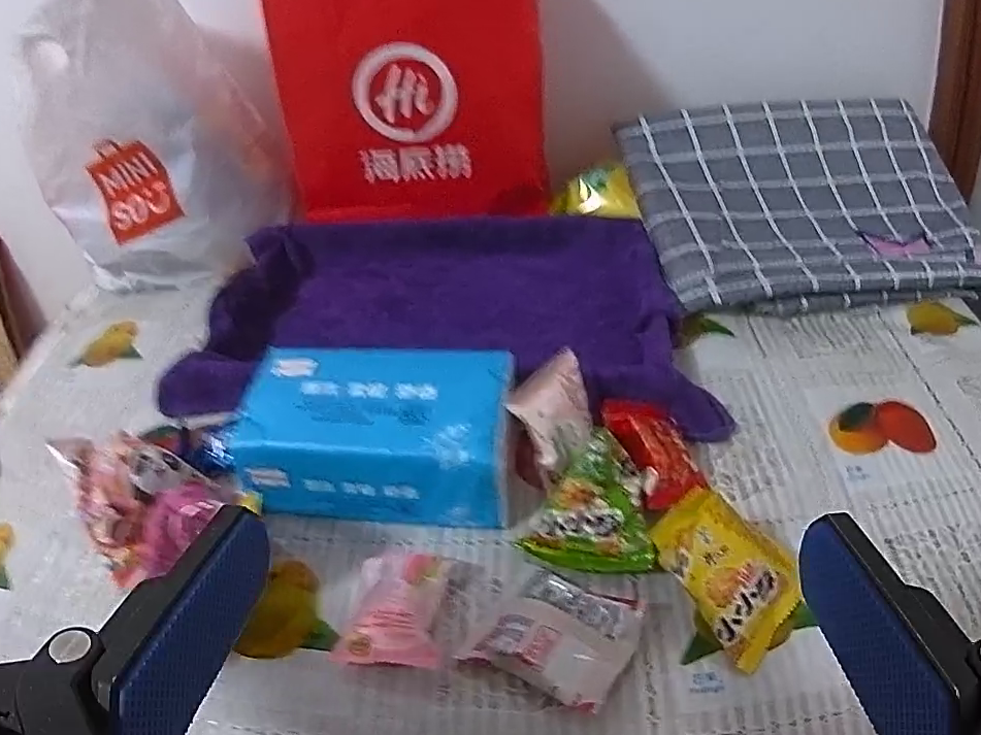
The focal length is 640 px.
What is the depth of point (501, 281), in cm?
52.8
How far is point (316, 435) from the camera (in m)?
0.32
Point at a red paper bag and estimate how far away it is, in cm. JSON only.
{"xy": [409, 61], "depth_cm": 47.3}
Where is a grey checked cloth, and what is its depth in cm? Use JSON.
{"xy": [770, 205], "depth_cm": 53.7}
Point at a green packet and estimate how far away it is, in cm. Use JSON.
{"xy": [586, 526], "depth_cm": 30.8}
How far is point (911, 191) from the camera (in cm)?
54.5
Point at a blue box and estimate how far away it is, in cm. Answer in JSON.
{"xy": [352, 433], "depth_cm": 31.9}
